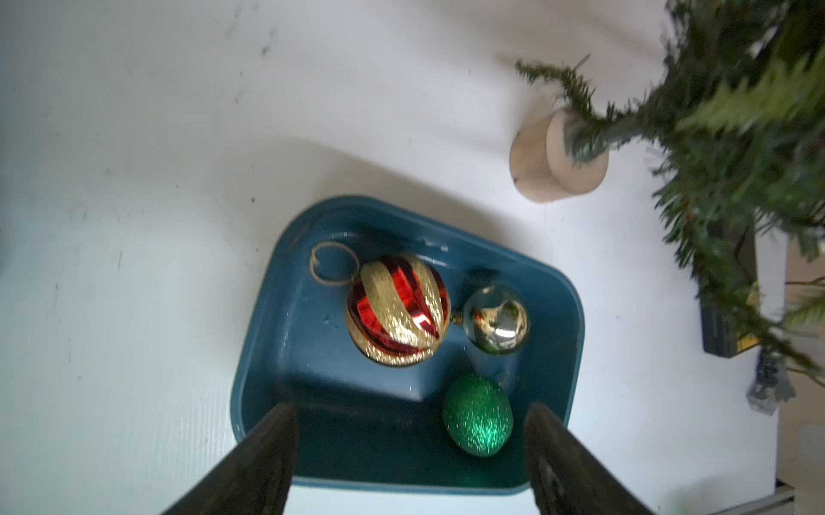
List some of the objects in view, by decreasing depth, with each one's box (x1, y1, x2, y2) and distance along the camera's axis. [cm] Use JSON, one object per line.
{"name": "shiny gold ornament", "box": [456, 285, 530, 354], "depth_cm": 23.6}
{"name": "blue plastic tray", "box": [230, 197, 584, 494], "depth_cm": 23.3}
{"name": "green glitter ball", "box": [442, 374, 513, 457], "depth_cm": 22.8}
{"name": "red gold striped ornament", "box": [345, 254, 451, 367], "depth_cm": 17.9}

